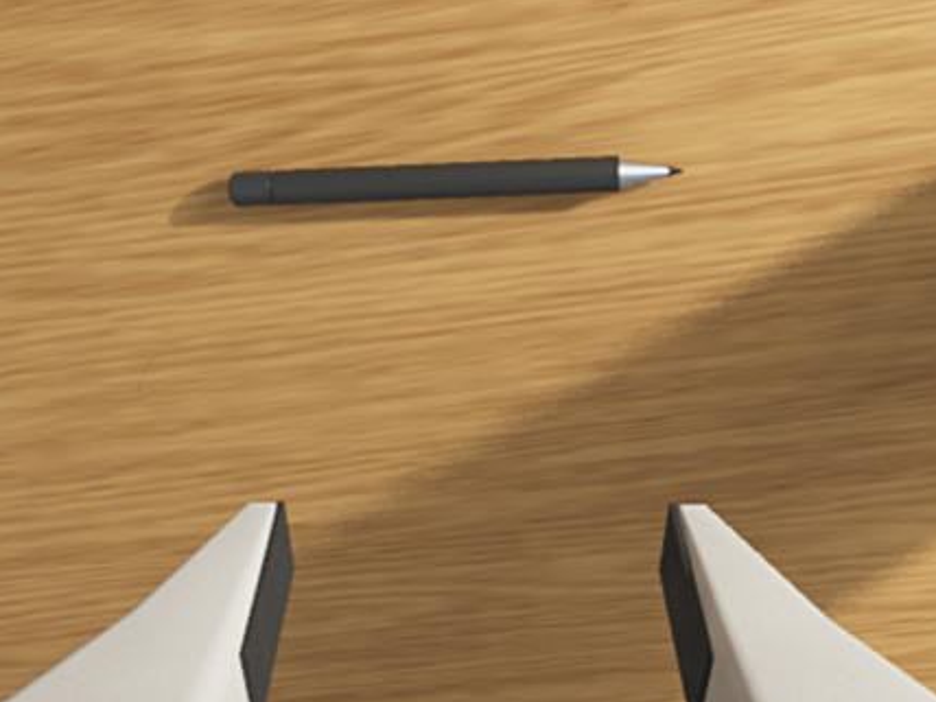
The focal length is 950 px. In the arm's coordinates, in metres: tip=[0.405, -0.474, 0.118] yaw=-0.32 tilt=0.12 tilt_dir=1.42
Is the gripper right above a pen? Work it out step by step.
Pen: at (440, 180)
Going straight down, the gripper lands at: (485, 283)
Error right in the image ≈ -0.010 m
Error up in the image ≈ 0.028 m
Image right, in the arm's axes = (cos(yaw), sin(yaw)) = (cos(-0.32), sin(-0.32)) = (0.949, -0.315)
Image up, in the arm's axes = (-sin(yaw), cos(yaw)) = (0.315, 0.949)
Move = error right × image right + error up × image up = -0.010 × (0.949, -0.315) + 0.028 × (0.315, 0.949) = (-0.001, 0.030) m
New position = tip + move = (0.405, -0.474) + (-0.001, 0.030) = (0.404, -0.444) m
Length of the move = √((-0.001)² + 0.030²) = 0.030 m
Lined up (within 0.02 m)? 0.030 ≥ 0.02, so no
